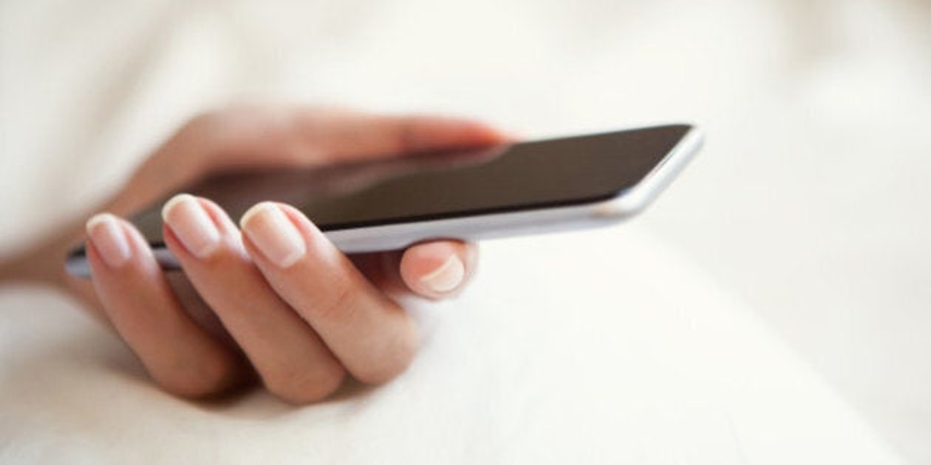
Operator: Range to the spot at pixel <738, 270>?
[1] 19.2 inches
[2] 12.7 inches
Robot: [2] 12.7 inches
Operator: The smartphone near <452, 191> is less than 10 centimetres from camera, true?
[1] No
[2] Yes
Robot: [1] No
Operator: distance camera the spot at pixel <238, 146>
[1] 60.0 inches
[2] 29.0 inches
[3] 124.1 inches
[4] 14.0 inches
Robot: [4] 14.0 inches
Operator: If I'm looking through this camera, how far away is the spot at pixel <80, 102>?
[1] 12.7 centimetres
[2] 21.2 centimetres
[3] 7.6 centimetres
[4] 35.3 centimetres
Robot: [4] 35.3 centimetres
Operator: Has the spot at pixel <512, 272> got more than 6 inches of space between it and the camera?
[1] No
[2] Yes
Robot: [2] Yes
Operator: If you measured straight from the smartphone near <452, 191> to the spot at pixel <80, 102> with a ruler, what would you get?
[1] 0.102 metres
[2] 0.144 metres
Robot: [2] 0.144 metres
